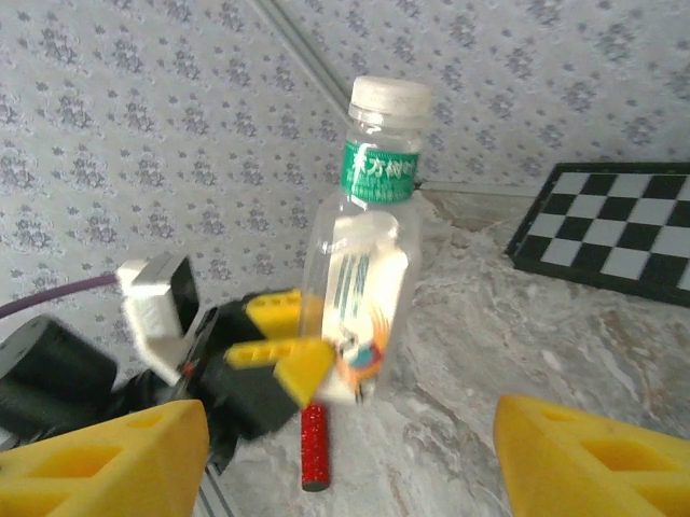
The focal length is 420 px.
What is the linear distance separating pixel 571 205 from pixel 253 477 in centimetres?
68.1

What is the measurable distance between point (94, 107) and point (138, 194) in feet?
0.46

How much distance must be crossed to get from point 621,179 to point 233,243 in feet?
2.06

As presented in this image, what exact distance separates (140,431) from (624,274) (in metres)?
0.56

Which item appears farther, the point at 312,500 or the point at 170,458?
the point at 312,500

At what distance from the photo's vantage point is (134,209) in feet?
2.21

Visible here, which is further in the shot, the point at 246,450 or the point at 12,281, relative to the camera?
the point at 246,450

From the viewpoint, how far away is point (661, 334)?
47.1cm

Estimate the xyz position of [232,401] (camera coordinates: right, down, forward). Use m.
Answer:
(-0.070, 0.087, 0.257)

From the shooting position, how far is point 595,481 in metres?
0.06

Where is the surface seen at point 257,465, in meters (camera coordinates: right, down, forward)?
(-0.158, 0.367, 0.742)

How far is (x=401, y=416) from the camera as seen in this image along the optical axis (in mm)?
619

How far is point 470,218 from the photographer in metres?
0.77

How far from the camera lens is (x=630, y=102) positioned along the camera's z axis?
1.661ft

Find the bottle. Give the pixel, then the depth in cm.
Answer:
(360,268), 24.1 cm

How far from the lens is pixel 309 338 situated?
27.0 cm

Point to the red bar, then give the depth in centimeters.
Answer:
(315, 447), 64.4 centimeters

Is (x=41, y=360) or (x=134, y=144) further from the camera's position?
(x=134, y=144)

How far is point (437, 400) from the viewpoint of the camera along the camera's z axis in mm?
599
